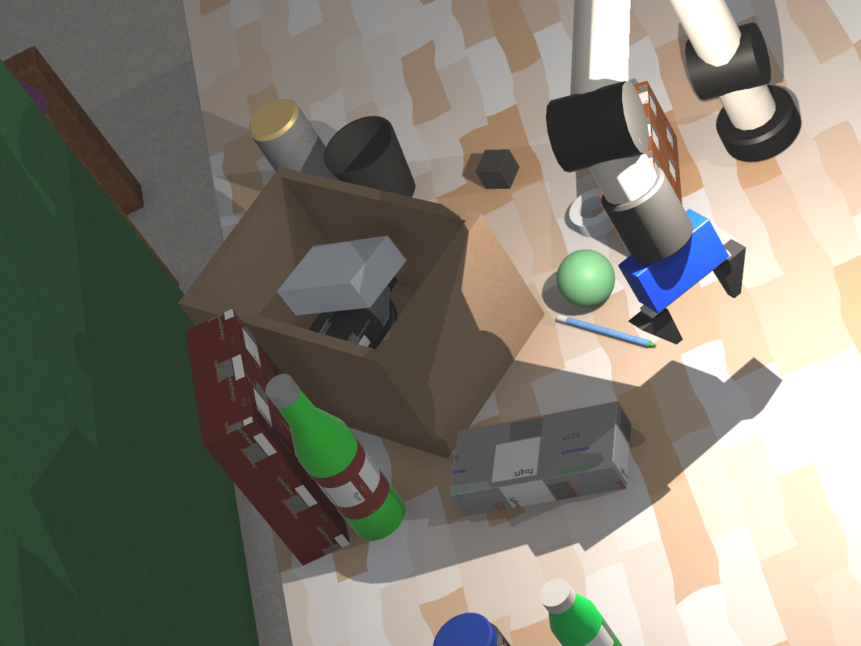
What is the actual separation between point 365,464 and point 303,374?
0.557ft

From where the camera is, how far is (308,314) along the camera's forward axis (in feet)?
9.151

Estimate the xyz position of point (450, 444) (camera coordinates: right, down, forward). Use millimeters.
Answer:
(21, 128, 2570)

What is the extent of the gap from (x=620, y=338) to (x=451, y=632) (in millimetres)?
457

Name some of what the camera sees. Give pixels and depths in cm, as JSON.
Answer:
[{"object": "ball", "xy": [585, 278], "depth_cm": 257.6}, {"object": "pen", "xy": [605, 331], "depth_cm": 258.0}]

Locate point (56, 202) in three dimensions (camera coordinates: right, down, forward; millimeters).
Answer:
(-546, -175, 3558)

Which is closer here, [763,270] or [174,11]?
[763,270]

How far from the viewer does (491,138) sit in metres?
2.866

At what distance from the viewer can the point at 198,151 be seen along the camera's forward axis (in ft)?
14.284

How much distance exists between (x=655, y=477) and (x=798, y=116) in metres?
0.471

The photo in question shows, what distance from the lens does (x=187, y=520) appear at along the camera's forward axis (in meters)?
3.487

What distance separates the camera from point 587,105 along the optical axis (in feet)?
7.095

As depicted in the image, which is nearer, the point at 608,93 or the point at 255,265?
the point at 608,93

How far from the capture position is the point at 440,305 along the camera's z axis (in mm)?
2511

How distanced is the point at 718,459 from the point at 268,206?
0.608m

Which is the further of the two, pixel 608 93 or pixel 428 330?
pixel 428 330

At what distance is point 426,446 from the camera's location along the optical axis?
257.7 centimetres

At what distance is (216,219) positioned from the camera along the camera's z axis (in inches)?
165.69
